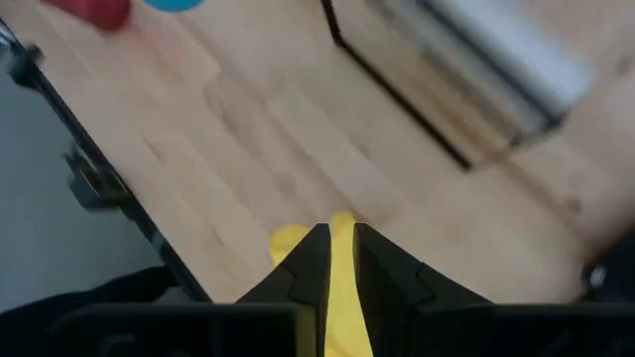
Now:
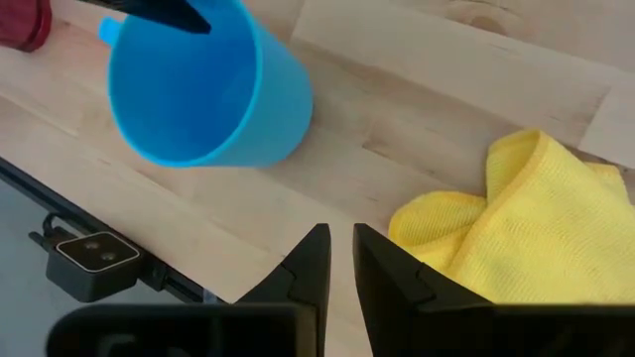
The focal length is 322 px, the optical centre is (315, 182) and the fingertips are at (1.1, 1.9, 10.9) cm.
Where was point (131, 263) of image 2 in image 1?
[120, 196]
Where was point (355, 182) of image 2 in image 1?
[266, 202]
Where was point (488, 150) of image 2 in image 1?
[330, 212]
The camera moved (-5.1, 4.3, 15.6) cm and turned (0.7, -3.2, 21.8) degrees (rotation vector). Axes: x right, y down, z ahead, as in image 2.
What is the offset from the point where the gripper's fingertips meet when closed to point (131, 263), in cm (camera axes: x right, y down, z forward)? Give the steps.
Match in image 1: (120, 196)
Lens distortion: small
With the camera's turn undone = (120, 196) rotated by (-0.7, 3.2, -21.8) degrees = (162, 265)
Disparity in x = 162 - 131 = 31 px
Pixels from centre = 162 - 315 = -153 px
Depth = (focal length * move right - pixels from centre * move ahead) / disparity = (322 * (-5.1) - (-153) * 15.6) / 31 = (-1642.2 - (-2386.8)) / 31 = 744.6 / 31 = 24.0 cm
Right of the camera ≈ -13.9 cm
Down from the camera ≈ 6.1 cm
From the fingertips = (right, down, depth) - fingertips = (-13.9, 6.1, 24.0) - (1.1, 1.9, 10.9) = (-15.0, 4.2, 13.1) cm
Between the fingers? no
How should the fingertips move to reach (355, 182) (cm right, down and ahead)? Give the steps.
Match in image 1: (266, 202)
Lens distortion: small
With the camera's turn undone = (266, 202) rotated by (-0.7, 3.2, -21.8) degrees = (295, 219)
Disparity in x = 295 - 355 = -60 px
Pixels from centre = 295 - 315 = -20 px
Depth = (focal length * move right - pixels from centre * move ahead) / disparity = (322 * (-5.1) - (-20) * 15.6) / (-60) = (-1642.2 - (-312)) / (-60) = -1330.2 / (-60) = 22.2 cm
Right of the camera = (x - centre x) * depth / focal length = (355 - 315) * 22.2 / 322 = 2.8 cm
Down from the camera = (y - centre y) * depth / focal length = (182 - 182) * 22.2 / 322 = 0.0 cm
From the fingertips = (right, down, depth) - fingertips = (2.8, 0.0, 22.2) - (1.1, 1.9, 10.9) = (1.7, -1.9, 11.3) cm
Between the fingers? no
